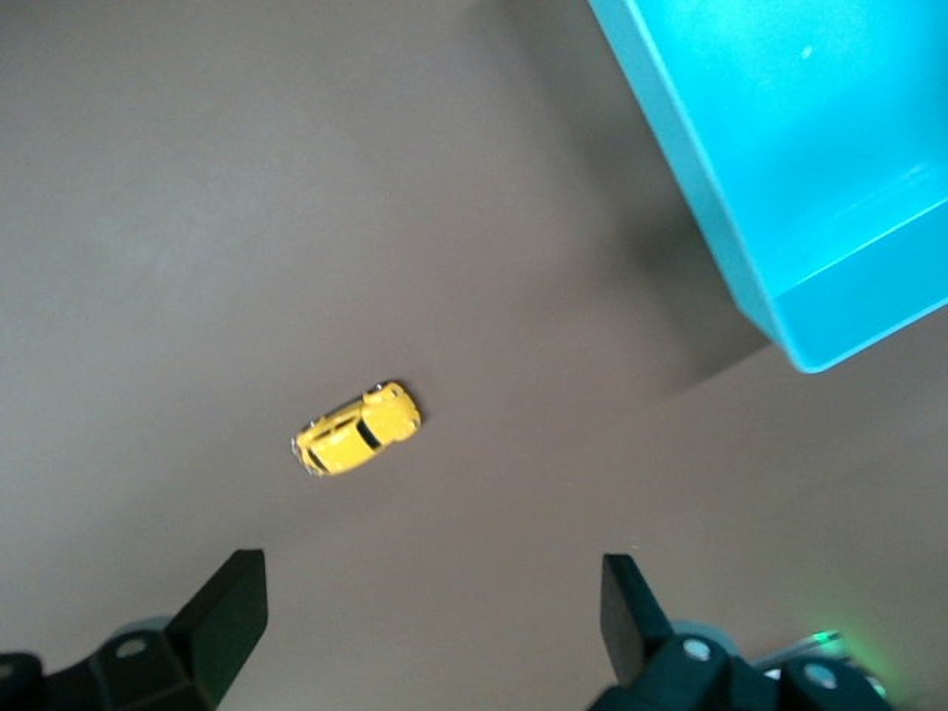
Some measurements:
Question: If the gripper needs to retreat from the yellow beetle car, does it go left or right from the camera's viewpoint?
Answer: right

Question: The turquoise bin at (797, 111) lands on which side, right or left, if the image is flipped side-to-side?
Answer: left

